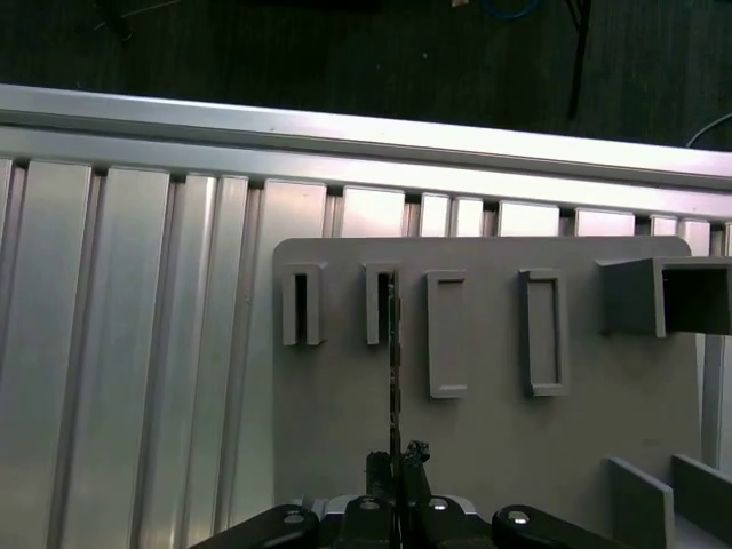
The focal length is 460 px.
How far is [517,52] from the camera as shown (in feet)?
3.55

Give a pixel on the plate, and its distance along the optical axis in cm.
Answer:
[492, 447], 21.6 cm

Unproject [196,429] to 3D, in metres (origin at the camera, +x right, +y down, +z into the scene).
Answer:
(-0.082, 0.072, 0.219)

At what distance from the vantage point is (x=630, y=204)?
23.1cm

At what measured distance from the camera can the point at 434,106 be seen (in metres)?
1.06

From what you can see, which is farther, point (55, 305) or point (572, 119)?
point (572, 119)

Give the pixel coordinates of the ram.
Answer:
(395, 356)

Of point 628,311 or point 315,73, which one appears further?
point 315,73

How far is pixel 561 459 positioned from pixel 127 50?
1242 millimetres

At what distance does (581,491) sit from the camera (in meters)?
0.22

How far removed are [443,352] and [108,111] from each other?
7.98 inches

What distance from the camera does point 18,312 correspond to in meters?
0.22

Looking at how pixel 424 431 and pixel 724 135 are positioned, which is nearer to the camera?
pixel 424 431

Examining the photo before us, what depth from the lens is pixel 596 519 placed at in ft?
0.71

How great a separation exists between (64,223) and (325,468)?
0.17 metres

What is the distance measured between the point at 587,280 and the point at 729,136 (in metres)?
1.23

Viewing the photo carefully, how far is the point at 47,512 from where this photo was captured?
0.22 m

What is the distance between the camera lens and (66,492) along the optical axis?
0.22 meters

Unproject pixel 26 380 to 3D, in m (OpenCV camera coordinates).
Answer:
(-0.164, 0.049, 0.218)
